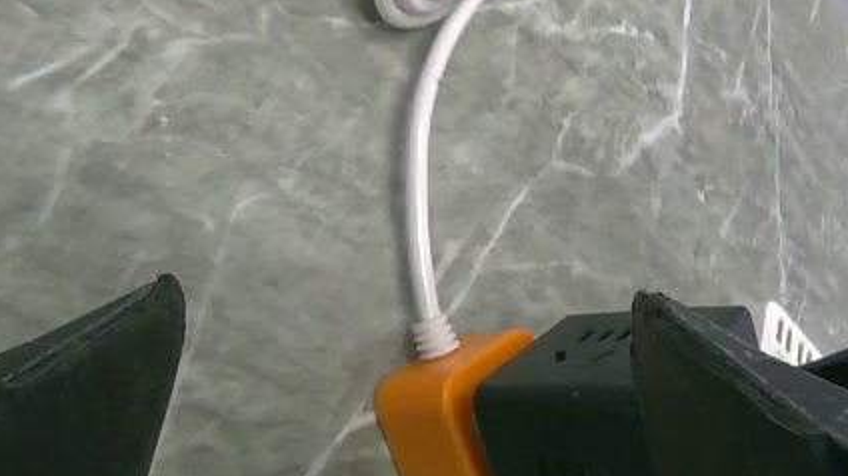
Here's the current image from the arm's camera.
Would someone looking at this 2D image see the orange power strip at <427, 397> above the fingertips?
No.
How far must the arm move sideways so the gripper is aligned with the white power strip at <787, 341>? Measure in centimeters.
17.5 centimetres to the right, roughly.
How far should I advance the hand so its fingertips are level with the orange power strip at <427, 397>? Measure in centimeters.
The orange power strip at <427, 397>: 2.3 centimetres.
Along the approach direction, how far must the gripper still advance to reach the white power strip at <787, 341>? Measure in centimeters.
I'd say 11.4 centimetres.
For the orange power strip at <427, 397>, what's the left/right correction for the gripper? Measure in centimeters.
Maybe 0.3 centimetres to the right.
